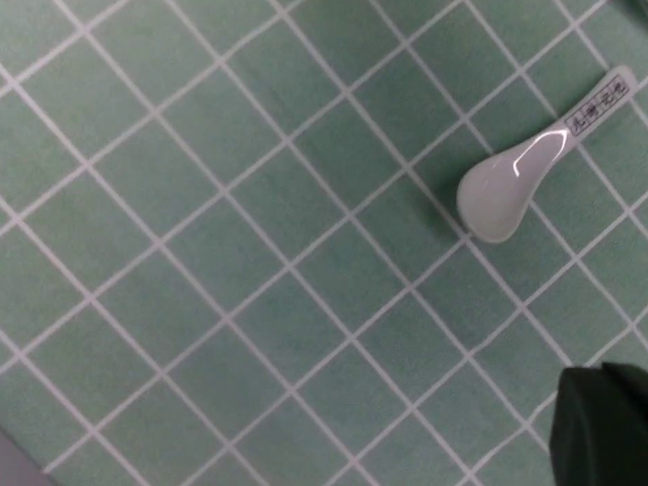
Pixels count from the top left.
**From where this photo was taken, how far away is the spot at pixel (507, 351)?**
32.3 cm

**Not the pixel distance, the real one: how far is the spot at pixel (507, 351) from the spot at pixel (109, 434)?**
20.1 cm

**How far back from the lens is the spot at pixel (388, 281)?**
31.6 cm

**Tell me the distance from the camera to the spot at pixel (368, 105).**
31.5 cm

